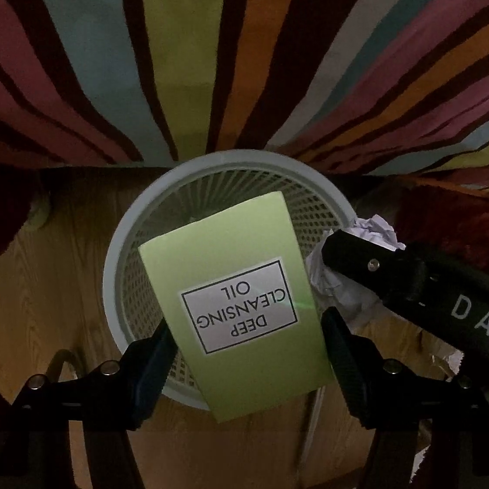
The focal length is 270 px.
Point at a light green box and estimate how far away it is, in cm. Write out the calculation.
Pixel: (229, 281)
Endpoints: (174, 338), (309, 283)
Size in pixels = sqrt((309 - 174)^2 + (338 - 283)^2) = 146 px
Physical size ≈ 5.1 cm
Distance = focal length * physical size / size in pixels = 270 * 5.1 / 146 = 9.4 cm
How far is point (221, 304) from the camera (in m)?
0.09
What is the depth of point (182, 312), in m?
0.09
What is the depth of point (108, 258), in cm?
18.6
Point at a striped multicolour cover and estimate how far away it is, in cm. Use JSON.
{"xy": [440, 75], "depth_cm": 8.8}
